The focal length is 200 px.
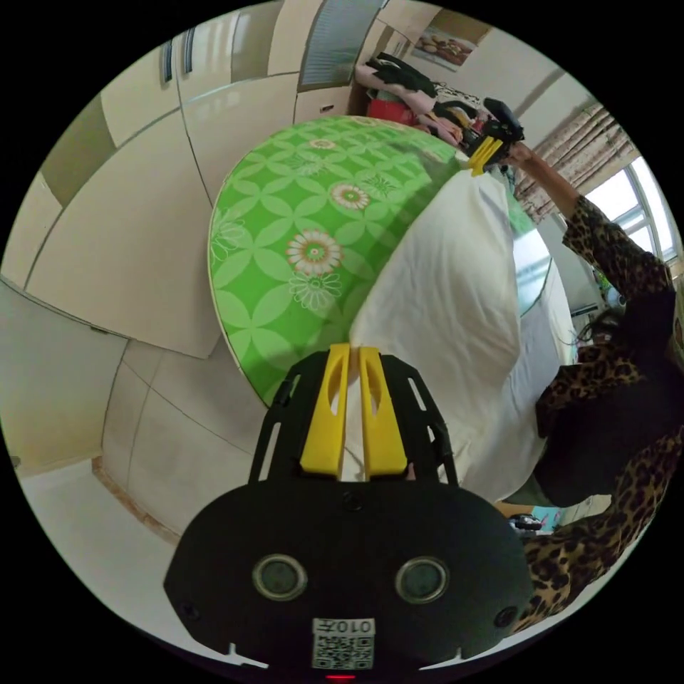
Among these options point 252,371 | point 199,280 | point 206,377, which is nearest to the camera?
point 252,371

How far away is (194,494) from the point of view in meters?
0.824

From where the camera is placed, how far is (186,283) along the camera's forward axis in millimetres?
630

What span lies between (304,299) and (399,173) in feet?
1.456

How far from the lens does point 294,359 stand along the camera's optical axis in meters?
0.257

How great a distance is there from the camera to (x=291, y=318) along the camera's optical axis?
26.4 cm

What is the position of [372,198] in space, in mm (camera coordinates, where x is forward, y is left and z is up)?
(339, -59, 307)

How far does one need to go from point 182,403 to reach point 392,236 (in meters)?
1.283

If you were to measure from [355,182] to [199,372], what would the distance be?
3.822 feet

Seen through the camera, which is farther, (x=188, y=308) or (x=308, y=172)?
(x=188, y=308)

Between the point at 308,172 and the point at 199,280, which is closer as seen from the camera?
the point at 308,172

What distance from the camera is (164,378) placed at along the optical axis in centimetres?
89.2

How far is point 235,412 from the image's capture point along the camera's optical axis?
1000 millimetres

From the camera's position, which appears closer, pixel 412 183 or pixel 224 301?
pixel 224 301

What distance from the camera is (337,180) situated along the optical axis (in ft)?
1.068

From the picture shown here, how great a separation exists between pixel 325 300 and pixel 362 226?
0.165 m

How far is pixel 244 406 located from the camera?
102.1 centimetres

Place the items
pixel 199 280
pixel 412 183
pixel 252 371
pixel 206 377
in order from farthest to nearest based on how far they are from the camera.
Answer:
pixel 206 377 > pixel 199 280 > pixel 412 183 > pixel 252 371

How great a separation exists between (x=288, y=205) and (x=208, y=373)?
3.422 ft

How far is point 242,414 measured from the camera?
1011 millimetres

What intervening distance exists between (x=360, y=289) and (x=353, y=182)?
26.5cm

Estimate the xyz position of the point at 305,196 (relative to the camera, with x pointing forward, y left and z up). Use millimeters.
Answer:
(300, 71, 279)

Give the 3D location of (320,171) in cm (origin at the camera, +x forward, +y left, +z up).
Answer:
(32.1, 5.0, 37.3)
